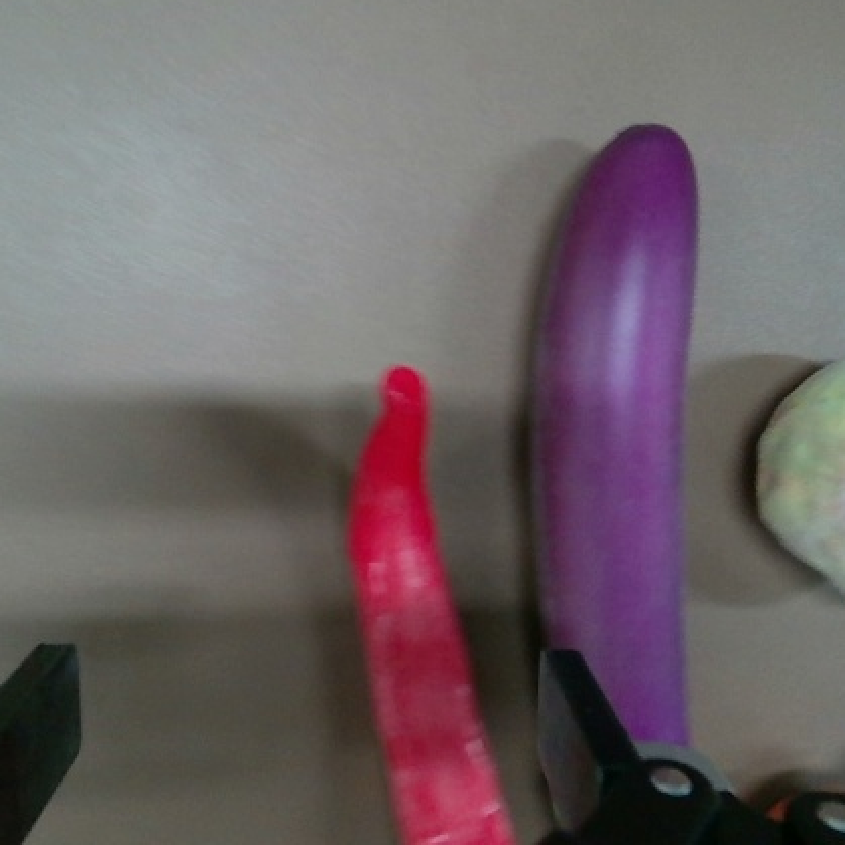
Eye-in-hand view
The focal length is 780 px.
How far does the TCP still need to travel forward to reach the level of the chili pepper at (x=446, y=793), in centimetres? Approximately 3.7 cm.
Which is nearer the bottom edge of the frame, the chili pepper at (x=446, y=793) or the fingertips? The chili pepper at (x=446, y=793).
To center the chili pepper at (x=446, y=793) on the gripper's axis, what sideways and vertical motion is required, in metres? 0.033 m to the right, 0.053 m down.
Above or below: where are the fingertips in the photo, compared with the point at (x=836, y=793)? Above.
